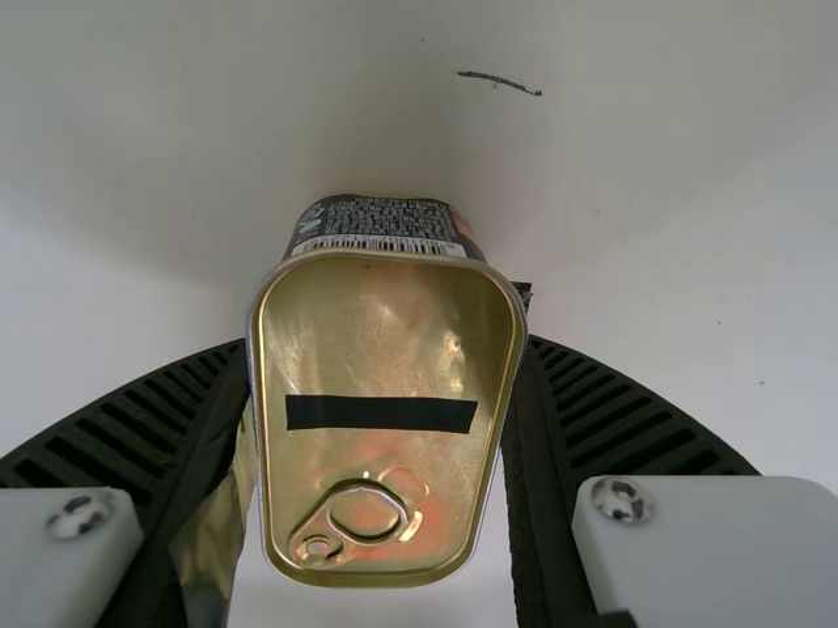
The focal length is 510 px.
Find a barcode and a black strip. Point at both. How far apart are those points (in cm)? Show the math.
Barcode: at (376, 242), depth ≈ 10.0 cm
Black strip: at (309, 411), depth ≈ 10.6 cm
Difference across the image ≈ 3.7 cm
Depth difference = 10.6 - 10.0 = 0.6 cm
Straight-line distance = √(difference across the image² + depth difference²) = √(3.7² + 0.6²) = 3.7 cm
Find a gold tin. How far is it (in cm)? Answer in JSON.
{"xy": [385, 353], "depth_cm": 10.4}
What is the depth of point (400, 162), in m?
0.138
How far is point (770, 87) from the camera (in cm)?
13.8
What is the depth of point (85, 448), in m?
0.080
